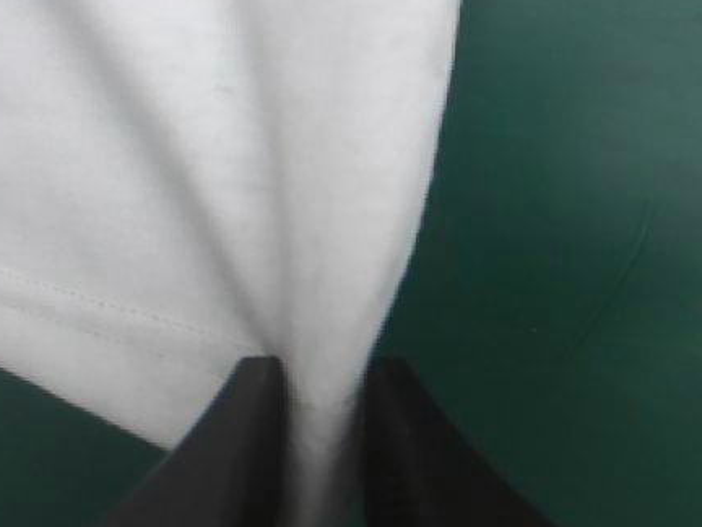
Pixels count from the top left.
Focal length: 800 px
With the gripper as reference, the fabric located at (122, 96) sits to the left.
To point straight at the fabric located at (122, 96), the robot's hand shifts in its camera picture up.
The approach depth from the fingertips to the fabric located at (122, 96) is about 6.0 cm.
